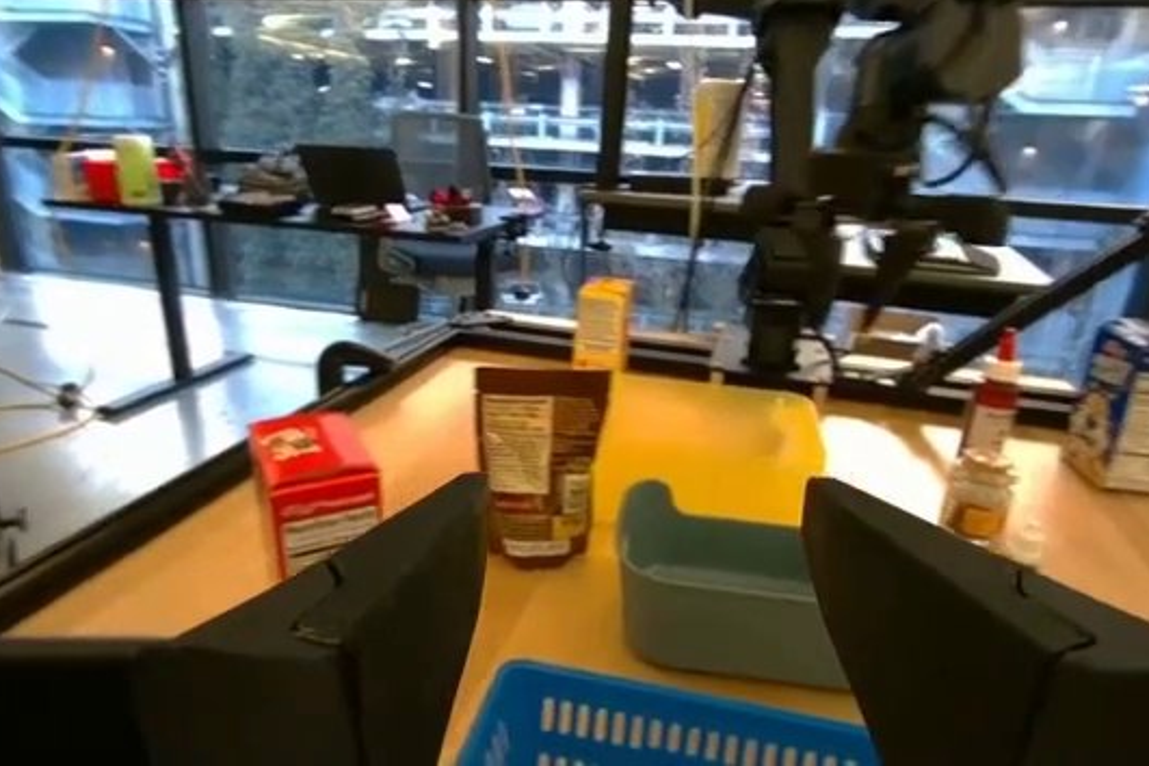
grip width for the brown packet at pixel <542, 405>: 6.4 cm
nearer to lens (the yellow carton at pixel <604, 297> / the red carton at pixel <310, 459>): The red carton
